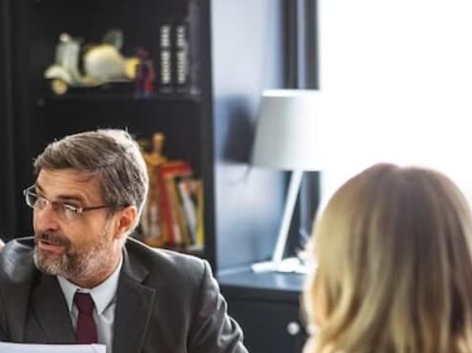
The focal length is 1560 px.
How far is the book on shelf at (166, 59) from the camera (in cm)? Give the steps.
Opposite edges: (165, 23), (167, 87)
Physical size ≈ 20.5 cm
Size in the image = √((167 - 165)² + (87 - 23)²) = 64 px
Depth = focal length · physical size / size in the image = 1560 · 20.5 / 64 = 499.7 cm
